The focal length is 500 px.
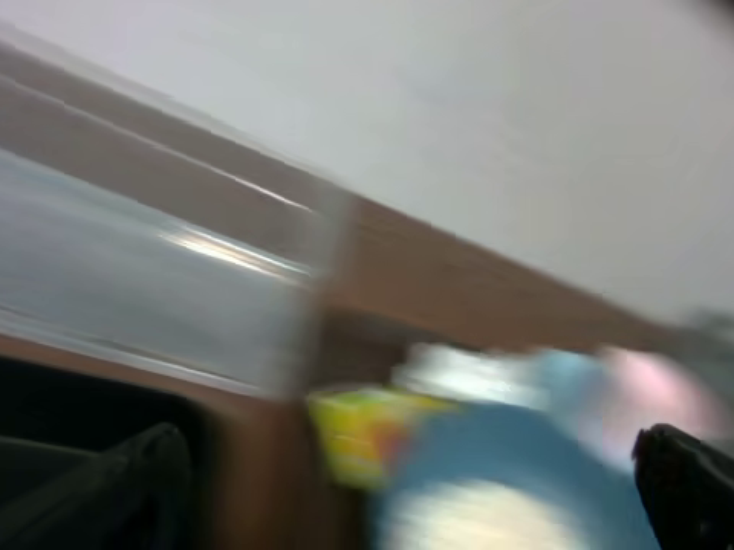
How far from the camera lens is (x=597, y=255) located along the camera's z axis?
0.675 m

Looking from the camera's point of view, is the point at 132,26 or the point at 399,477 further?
the point at 132,26

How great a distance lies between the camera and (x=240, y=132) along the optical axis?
0.589m

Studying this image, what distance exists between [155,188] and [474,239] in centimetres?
39.4

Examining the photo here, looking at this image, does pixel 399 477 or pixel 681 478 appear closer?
pixel 681 478

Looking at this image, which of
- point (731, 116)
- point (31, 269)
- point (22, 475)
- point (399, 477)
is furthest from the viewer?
point (731, 116)

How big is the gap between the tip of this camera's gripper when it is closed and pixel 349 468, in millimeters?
201

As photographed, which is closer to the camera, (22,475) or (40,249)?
(22,475)

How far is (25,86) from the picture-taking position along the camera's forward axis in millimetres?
498

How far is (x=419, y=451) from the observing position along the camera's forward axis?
299 millimetres

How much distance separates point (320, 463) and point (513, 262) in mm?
453

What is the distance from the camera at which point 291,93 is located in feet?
1.855

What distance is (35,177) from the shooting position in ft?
1.281

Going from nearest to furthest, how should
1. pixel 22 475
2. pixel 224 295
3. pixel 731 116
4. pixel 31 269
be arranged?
pixel 22 475, pixel 31 269, pixel 224 295, pixel 731 116

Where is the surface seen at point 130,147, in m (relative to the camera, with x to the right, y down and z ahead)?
(-0.222, -0.121, 0.489)

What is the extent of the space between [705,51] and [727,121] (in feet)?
0.318

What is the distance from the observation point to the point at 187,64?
551 millimetres

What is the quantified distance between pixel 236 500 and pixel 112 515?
0.193 metres

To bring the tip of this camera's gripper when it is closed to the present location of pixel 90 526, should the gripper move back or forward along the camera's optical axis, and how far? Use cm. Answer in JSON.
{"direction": "back", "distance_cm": 2.4}

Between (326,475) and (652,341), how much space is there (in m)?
0.550

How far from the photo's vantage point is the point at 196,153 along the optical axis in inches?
20.95

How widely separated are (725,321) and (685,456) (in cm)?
65.5

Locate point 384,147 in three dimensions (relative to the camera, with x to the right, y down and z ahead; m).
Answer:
(0.022, -0.153, 0.597)

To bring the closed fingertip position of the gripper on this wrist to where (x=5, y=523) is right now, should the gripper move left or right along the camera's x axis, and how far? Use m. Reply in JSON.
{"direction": "left", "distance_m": 0.051}

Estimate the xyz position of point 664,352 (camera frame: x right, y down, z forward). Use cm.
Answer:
(36.4, 9.5, 57.5)

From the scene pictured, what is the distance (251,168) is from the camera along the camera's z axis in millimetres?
558

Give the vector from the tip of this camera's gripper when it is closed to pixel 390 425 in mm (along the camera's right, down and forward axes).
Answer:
(7, 57, 205)
